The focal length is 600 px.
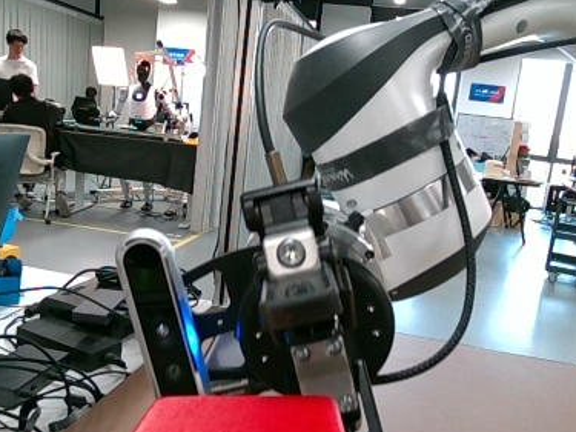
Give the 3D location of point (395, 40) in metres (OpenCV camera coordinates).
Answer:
(0.074, -0.120, 0.416)

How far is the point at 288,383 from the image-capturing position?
0.353 meters

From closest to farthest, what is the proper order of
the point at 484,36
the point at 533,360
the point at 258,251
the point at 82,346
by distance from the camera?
the point at 258,251
the point at 484,36
the point at 82,346
the point at 533,360

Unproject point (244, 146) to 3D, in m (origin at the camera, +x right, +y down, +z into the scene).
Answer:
(-0.100, -0.158, 1.383)

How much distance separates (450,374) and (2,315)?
0.928m

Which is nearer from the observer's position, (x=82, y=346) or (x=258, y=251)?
(x=258, y=251)

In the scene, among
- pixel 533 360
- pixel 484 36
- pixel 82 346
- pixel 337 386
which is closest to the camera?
pixel 337 386

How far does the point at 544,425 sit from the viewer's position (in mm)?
1017

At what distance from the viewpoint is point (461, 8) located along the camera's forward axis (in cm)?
43.3

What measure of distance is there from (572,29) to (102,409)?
792 millimetres

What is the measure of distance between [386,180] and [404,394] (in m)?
0.754

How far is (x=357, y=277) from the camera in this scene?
0.366 metres

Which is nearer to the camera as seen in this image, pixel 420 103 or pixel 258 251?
pixel 258 251

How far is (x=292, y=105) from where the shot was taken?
435mm

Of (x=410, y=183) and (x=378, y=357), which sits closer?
(x=378, y=357)

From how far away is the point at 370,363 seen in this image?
1.221 ft

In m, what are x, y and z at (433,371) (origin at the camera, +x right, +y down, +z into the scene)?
(0.296, 0.315, 1.197)

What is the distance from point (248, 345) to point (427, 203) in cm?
16.0

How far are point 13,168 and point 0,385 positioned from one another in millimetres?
437

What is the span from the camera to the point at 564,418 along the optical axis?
1.048m

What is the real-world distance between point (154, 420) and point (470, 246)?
33.0cm

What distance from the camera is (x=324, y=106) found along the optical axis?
0.417 m

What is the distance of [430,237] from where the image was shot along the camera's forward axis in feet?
1.377
